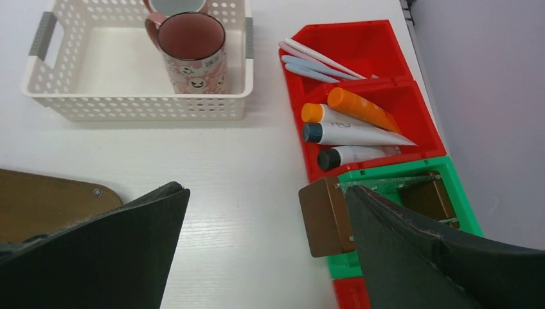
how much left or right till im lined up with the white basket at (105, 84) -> 26.8 cm to the left
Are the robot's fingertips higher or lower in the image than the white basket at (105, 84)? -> lower
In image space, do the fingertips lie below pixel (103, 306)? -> no
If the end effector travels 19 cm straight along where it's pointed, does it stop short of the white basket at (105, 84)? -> yes
